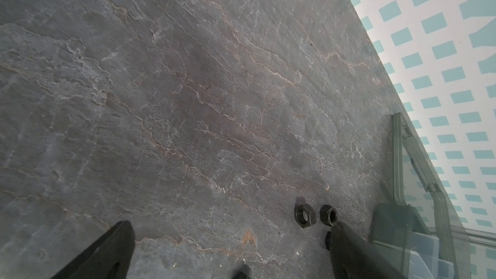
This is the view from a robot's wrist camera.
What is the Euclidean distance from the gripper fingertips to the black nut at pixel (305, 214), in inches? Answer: It's 6.7 inches.
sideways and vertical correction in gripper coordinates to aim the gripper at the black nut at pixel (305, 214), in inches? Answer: Move the gripper 3.6 inches to the right and 4.2 inches down.
